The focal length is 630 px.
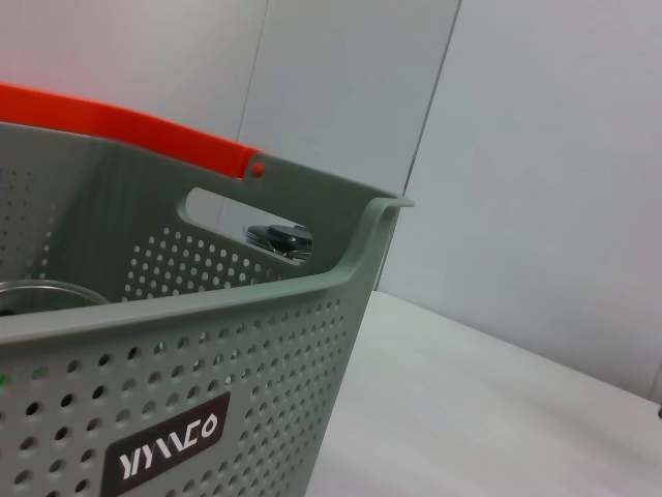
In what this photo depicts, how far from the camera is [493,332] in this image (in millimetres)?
877

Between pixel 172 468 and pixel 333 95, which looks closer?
pixel 172 468

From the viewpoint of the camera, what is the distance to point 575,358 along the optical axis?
32.71 inches

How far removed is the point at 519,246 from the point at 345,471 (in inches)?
20.18

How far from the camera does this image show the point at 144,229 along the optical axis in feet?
1.483

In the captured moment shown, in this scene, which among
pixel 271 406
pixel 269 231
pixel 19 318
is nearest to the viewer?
pixel 19 318

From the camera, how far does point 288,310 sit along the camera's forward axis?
25.8 cm

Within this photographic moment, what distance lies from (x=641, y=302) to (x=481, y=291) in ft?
0.646

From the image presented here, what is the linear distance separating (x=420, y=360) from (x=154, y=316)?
546mm

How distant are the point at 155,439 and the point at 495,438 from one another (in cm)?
41.1

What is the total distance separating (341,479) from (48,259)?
0.821 feet

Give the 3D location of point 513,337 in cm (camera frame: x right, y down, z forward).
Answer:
(25.8, 11.5, 86.4)

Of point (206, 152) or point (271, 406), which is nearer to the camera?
point (271, 406)

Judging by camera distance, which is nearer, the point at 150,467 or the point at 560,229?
the point at 150,467

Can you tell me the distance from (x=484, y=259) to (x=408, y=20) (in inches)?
13.10

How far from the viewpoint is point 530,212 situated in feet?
2.774

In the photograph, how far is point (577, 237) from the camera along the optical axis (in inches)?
32.34

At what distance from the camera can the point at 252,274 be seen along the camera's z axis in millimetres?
419

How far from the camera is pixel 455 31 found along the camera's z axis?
87.7 cm

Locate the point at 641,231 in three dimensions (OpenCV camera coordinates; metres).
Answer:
(0.393, -0.026, 0.788)

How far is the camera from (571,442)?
58.5cm

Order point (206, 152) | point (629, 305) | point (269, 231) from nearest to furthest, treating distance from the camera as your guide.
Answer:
1. point (206, 152)
2. point (269, 231)
3. point (629, 305)

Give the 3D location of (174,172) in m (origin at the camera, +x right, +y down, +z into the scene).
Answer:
(-0.105, -0.056, 0.442)
